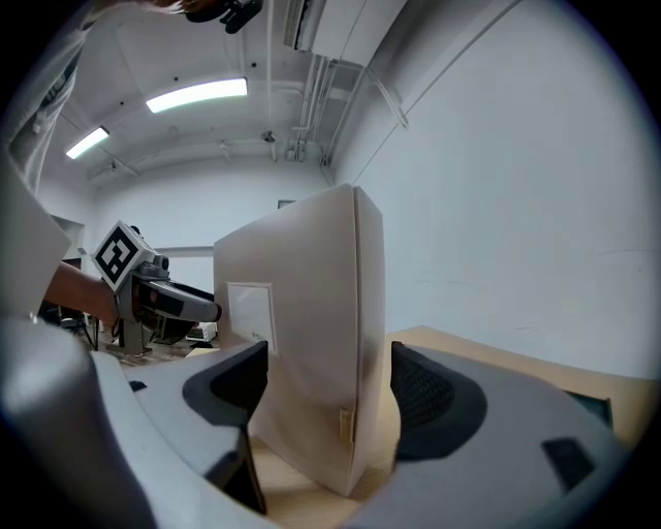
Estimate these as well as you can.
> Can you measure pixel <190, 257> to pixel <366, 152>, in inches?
109.7 inches
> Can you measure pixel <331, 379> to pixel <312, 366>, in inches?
0.6 inches
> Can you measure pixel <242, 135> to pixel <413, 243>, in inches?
106.5 inches
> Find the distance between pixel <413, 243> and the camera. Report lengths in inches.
34.3 inches
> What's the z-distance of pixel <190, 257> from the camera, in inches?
76.2 inches
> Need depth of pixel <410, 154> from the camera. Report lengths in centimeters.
81.7 centimeters
